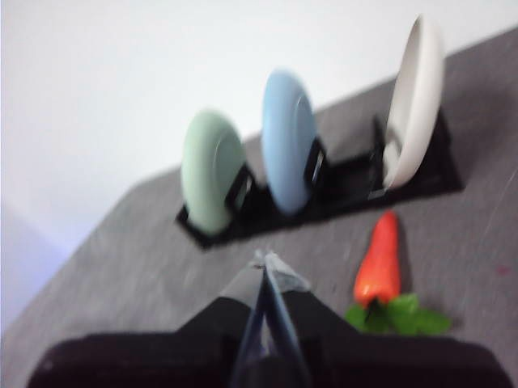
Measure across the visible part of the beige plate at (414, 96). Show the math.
Physical size ≈ 17.2 cm
Opposite edges: (396, 187), (433, 26)
Size in the image = √((433 − 396)² + (187 − 26)²) = 165 px
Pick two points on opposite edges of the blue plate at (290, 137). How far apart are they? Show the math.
Physical size ≈ 18.1 cm
Opposite edges: (290, 73), (290, 213)
Size in the image = 213 − 73 = 140 px
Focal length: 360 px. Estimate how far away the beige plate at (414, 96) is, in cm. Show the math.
Depth = focal length × physical size / size in the image = 360 × 17.2 / 165 = 37.5 cm
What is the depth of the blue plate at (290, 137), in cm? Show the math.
Depth = focal length × physical size / size in the image = 360 × 18.1 / 140 = 46.5 cm
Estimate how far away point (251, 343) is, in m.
0.095
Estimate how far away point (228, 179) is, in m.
0.541
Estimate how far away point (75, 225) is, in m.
1.285
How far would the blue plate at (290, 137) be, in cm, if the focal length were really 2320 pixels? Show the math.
Depth = focal length × physical size / size in the image = 2320 × 18.1 / 140 = 299.9 cm
